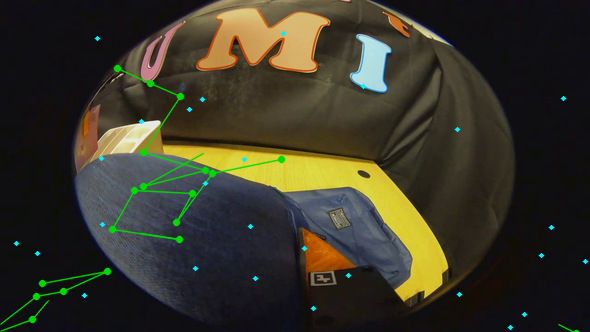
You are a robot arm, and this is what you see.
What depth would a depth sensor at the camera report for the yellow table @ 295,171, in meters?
0.458 meters

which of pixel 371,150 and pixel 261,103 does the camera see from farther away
pixel 371,150

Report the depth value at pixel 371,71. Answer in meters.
0.366 meters

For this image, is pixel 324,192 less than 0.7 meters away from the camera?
yes

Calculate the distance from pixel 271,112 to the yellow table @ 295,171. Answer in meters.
0.224 meters

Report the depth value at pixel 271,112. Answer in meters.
0.423 meters

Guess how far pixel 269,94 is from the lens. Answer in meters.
0.381 meters

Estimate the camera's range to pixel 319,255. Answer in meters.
0.094 meters

